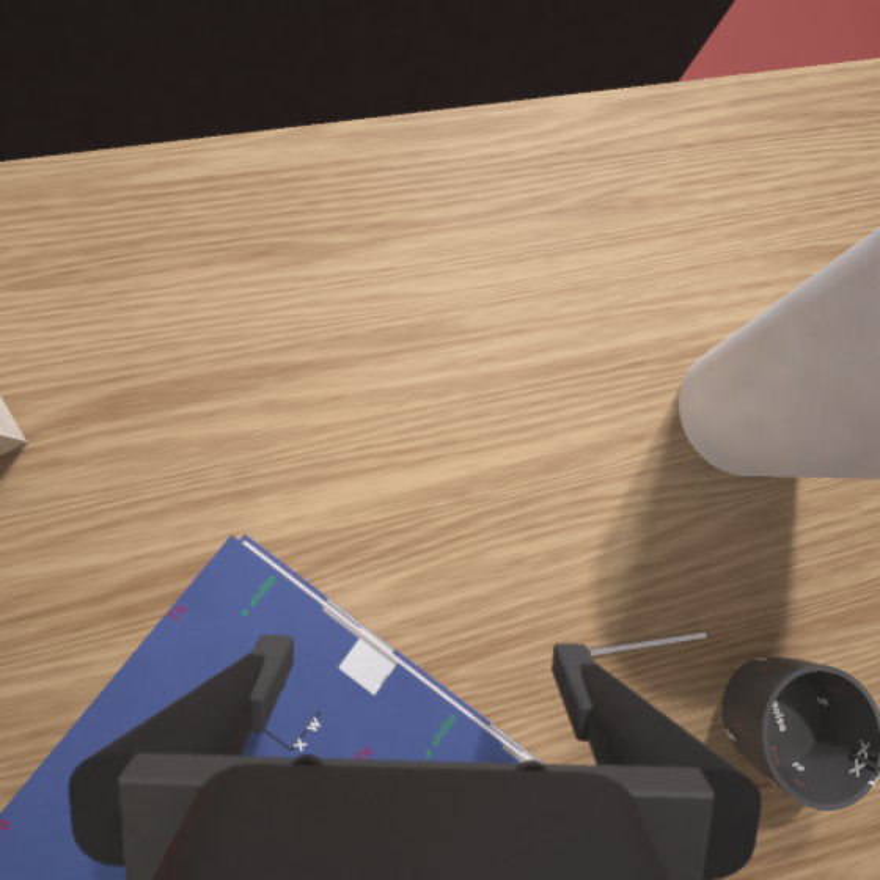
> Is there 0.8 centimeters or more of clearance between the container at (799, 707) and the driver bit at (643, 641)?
Yes
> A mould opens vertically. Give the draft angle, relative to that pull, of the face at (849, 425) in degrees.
6 degrees
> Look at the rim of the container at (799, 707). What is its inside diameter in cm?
3.9 centimeters
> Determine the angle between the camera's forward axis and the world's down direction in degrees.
12 degrees
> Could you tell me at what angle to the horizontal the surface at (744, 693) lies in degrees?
83 degrees
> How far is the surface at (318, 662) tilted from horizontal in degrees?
0 degrees
